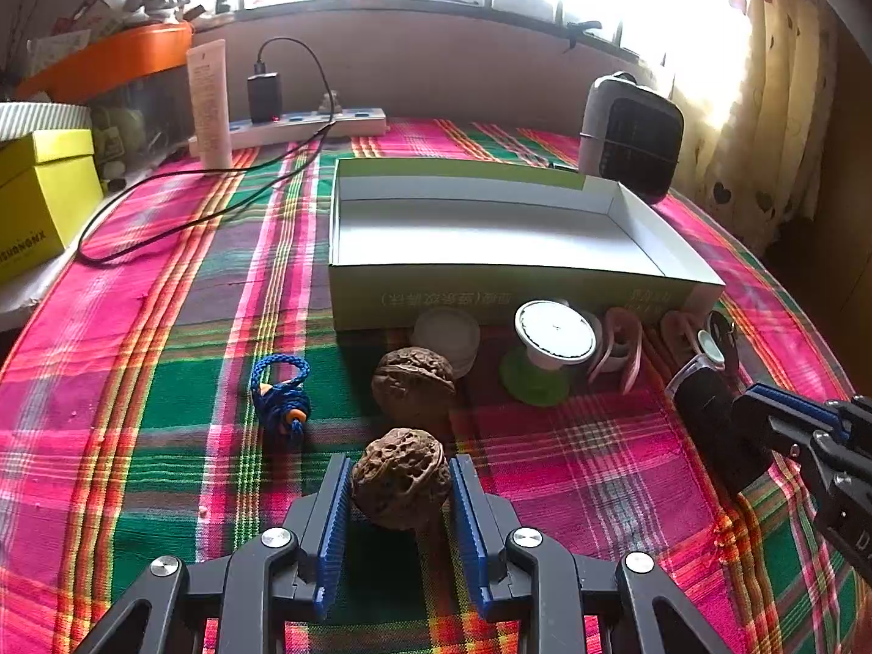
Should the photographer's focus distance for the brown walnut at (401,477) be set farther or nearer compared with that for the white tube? Nearer
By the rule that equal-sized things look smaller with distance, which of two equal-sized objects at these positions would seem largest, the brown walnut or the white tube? The brown walnut
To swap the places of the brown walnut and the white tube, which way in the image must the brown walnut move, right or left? Left
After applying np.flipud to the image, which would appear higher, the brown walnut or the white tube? The brown walnut
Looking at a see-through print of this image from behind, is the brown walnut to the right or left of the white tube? Left
